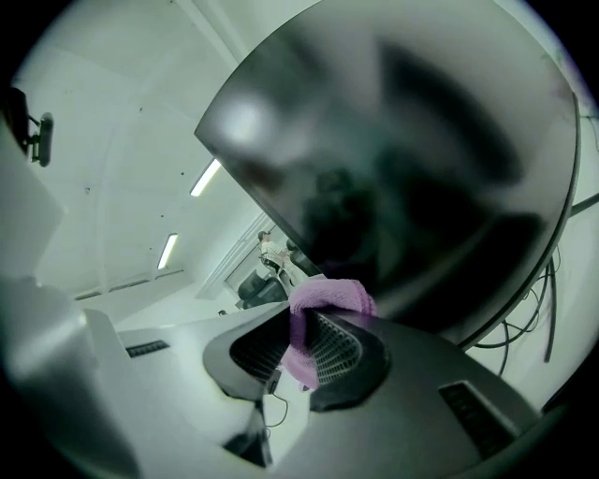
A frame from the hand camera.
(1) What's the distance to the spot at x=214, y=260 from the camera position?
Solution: Roughly 3.96 m.
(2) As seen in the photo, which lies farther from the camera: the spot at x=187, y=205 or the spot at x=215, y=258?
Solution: The spot at x=215, y=258.
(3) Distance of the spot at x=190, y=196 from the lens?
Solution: Roughly 2.67 m.
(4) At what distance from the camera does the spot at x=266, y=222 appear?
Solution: Roughly 3.45 m.
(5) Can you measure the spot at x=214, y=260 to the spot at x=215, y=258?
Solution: Roughly 0.08 m.
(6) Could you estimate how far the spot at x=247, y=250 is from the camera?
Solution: Roughly 3.95 m.
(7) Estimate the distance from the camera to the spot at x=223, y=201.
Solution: Roughly 3.58 m.
